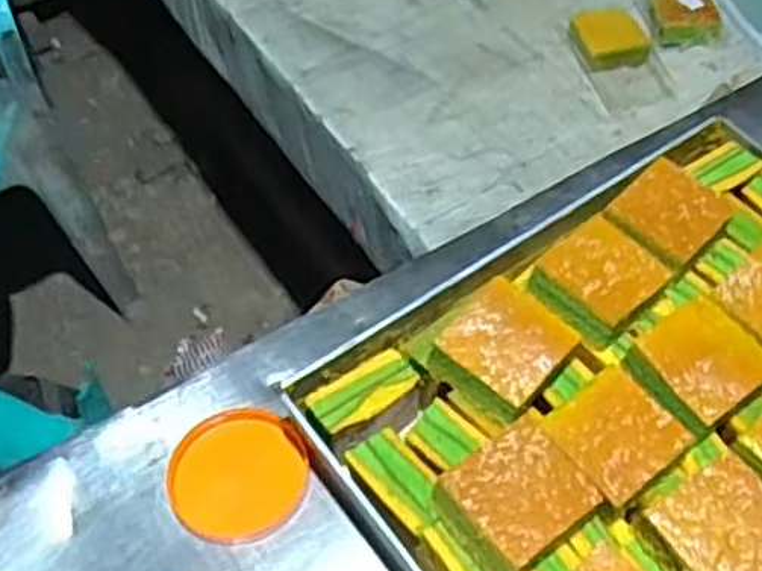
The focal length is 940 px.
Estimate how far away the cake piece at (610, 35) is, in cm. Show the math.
Edges: (571, 39), (650, 39)
Actual span ≈ 9.3 cm
Span in the image = 650 - 571 = 79 px
Distance = focal length * actual span / span in the image = 940 * 9.3 / 79 = 110.7 cm
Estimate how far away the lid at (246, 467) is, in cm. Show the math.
Edges: (165, 475), (311, 475)
Actual span ≈ 10.5 cm
Span in the image = 311 - 165 = 146 px
Distance = focal length * actual span / span in the image = 940 * 10.5 / 146 = 67.6 cm
